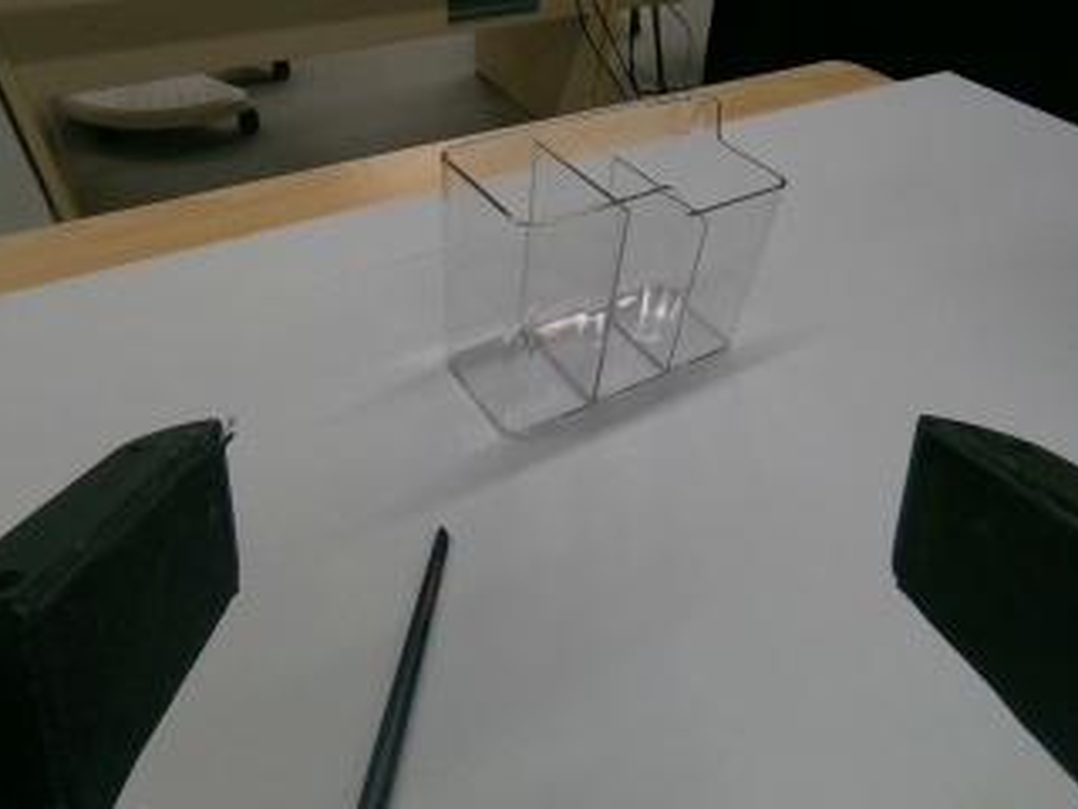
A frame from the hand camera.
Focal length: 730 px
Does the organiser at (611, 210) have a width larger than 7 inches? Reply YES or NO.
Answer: NO
